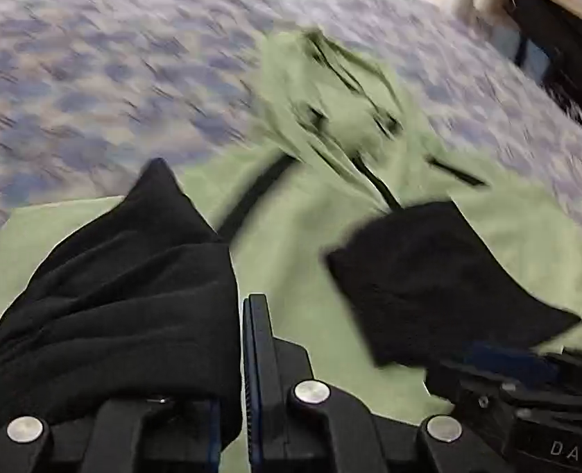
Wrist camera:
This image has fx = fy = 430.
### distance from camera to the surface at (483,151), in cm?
Looks like 57.9cm.

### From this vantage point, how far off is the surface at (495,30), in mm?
I'd say 1294mm.

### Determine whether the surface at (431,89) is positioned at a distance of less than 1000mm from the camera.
Yep.

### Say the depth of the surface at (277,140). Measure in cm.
42.8cm from the camera.

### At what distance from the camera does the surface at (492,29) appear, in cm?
The depth is 130.7cm.

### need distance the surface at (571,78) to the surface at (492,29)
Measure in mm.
approx 399mm

